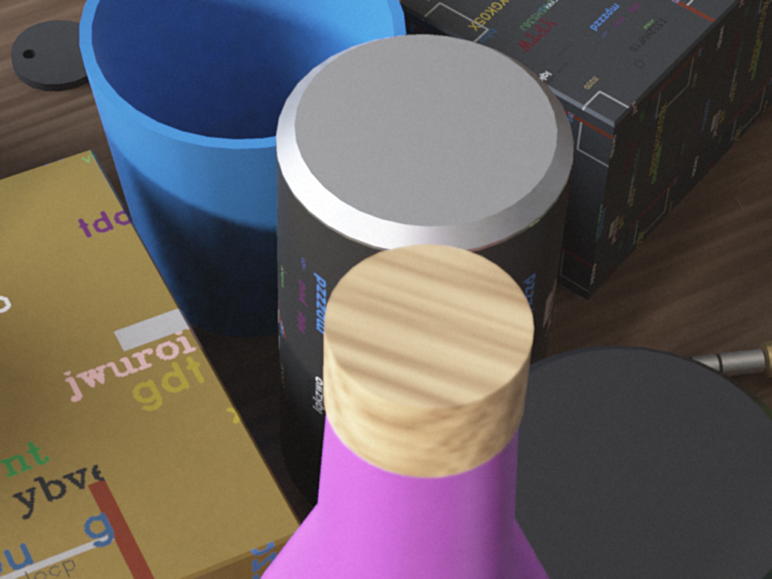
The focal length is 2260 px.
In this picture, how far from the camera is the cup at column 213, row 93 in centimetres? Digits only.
62.1
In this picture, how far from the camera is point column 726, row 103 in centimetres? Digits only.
63.7
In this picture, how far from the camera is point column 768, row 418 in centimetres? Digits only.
46.5
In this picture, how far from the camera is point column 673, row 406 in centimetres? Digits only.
46.6
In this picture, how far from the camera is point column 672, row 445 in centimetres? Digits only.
46.0
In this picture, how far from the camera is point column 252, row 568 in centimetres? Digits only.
49.1
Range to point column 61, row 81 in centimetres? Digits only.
66.8
